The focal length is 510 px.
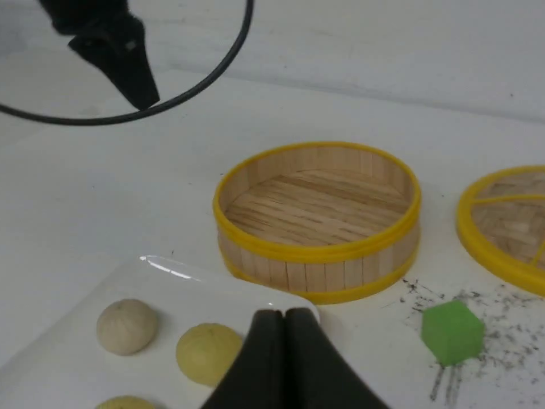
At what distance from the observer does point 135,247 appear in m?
0.60

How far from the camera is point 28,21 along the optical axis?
4.303ft

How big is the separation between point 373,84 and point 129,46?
590 mm

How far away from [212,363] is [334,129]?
0.51 metres

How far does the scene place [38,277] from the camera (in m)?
0.57

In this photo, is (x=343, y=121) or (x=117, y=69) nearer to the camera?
(x=117, y=69)

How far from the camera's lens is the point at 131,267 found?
1.857ft

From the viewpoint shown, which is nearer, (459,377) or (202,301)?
(459,377)

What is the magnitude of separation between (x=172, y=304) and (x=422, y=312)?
23.6cm

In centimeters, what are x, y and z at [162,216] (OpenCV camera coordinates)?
(-14.1, 1.6, 65.6)

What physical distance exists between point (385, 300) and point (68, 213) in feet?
1.44

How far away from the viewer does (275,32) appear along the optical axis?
0.95 metres

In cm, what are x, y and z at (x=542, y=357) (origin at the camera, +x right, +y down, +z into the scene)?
(21.6, 12.2, 41.7)

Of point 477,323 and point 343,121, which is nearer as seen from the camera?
point 477,323

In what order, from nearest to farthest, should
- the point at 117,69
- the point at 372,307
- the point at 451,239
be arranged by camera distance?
1. the point at 117,69
2. the point at 372,307
3. the point at 451,239

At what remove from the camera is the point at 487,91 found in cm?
78.6

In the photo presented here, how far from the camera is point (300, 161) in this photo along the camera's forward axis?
0.63m

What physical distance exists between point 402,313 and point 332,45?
0.57 m

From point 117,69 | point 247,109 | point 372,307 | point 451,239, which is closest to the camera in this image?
point 117,69

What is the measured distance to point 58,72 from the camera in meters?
1.24

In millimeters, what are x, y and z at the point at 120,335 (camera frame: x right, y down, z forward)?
(-129, 111, 434)

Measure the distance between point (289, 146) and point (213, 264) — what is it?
0.579 feet

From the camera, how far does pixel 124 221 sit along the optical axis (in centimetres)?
65.7
